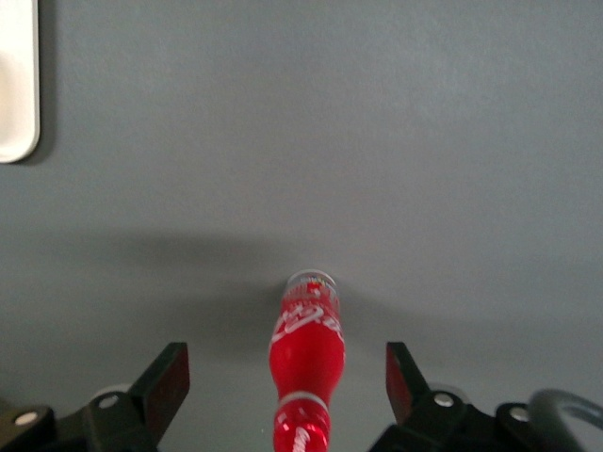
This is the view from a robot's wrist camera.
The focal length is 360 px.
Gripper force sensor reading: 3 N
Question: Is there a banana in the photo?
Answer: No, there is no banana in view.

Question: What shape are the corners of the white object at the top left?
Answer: Rounded

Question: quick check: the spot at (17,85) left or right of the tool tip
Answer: left

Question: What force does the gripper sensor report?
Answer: The gripper sensor reports a force of 3 N.

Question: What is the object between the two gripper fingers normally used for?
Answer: It is normally used for holding a drink.

